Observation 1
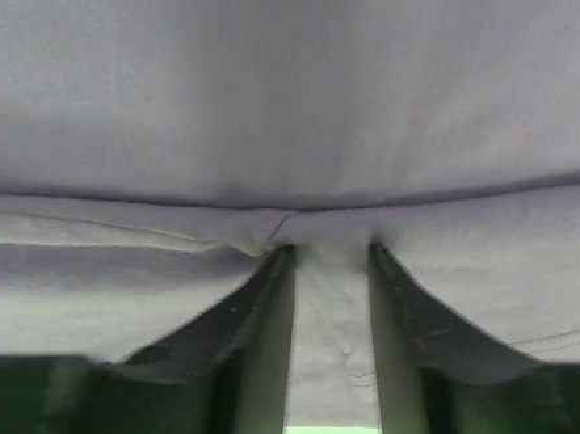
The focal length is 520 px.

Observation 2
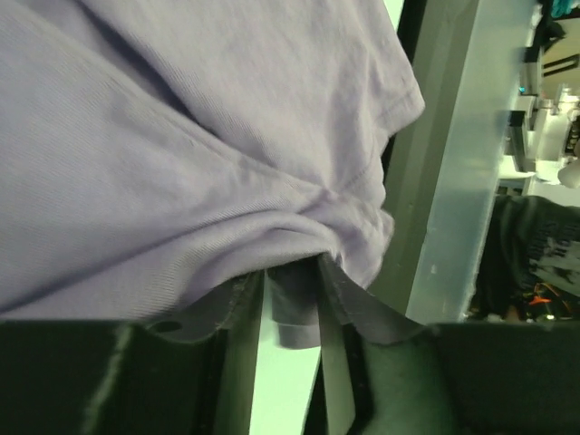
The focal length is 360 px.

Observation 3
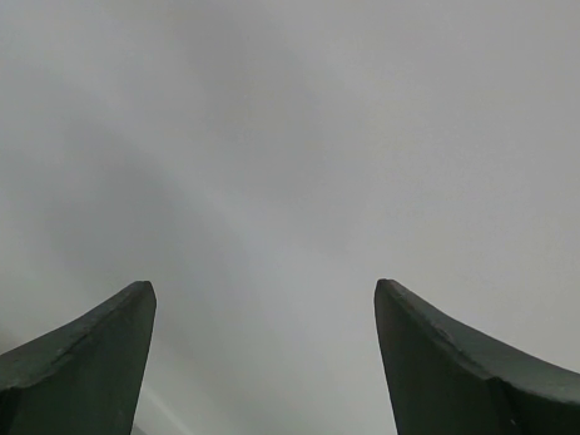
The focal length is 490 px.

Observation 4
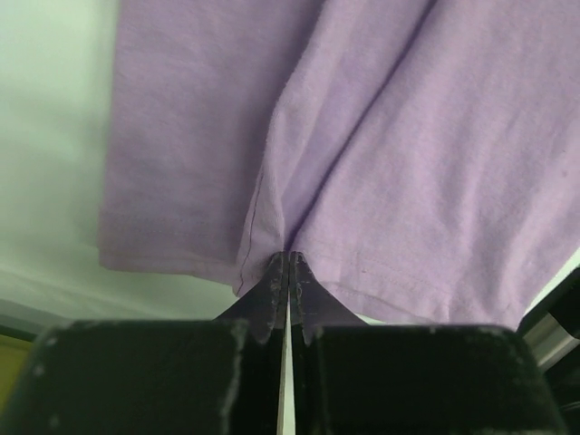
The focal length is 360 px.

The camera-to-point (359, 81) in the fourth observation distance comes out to 5.4 inches.
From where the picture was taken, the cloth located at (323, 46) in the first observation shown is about 5.1 inches away.
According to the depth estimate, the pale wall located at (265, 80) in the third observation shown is 10.8 inches from the camera.
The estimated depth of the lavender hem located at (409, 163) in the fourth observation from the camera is 6.0 inches.
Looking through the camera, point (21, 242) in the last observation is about 6.7 inches away.
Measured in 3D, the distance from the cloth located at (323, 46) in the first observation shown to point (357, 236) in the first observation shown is 2.4 inches.
